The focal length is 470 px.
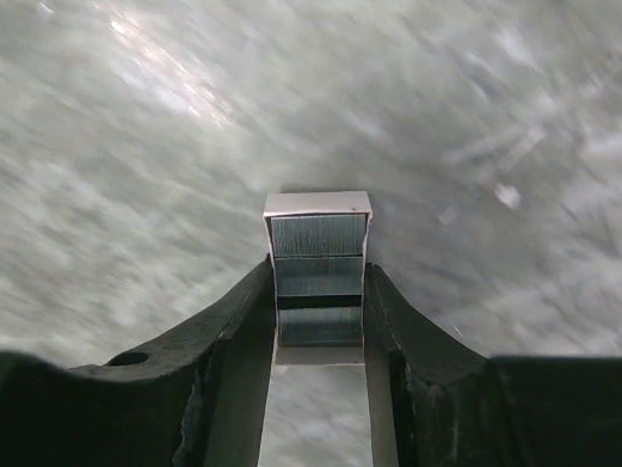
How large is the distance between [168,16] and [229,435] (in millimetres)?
107

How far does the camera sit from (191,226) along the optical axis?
6.02 inches

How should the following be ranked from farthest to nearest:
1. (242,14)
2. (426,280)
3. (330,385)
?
(330,385), (426,280), (242,14)

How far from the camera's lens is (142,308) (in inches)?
6.58

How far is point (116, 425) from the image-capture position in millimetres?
50

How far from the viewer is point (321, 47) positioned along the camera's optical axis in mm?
128

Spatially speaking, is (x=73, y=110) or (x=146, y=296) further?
(x=146, y=296)

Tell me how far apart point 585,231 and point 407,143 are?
64mm

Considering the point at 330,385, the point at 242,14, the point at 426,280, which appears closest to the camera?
the point at 242,14

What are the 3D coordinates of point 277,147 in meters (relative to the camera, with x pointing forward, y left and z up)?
(0.140, 0.010, 0.026)

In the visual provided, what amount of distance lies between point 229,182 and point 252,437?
74 millimetres

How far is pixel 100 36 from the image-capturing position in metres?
0.13

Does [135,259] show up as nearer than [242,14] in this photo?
No

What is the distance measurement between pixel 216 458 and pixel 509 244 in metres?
0.11

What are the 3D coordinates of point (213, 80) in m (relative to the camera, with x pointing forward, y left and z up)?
(0.134, 0.028, 0.044)

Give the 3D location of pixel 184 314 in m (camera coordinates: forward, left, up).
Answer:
(0.167, 0.044, -0.028)

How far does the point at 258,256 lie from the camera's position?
15.5cm

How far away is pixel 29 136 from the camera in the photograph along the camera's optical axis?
0.477ft

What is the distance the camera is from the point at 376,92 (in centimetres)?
13.1

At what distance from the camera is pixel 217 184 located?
14.6 cm

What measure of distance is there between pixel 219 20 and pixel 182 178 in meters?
0.05

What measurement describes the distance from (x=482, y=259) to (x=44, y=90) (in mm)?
143

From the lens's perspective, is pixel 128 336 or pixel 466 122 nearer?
pixel 466 122
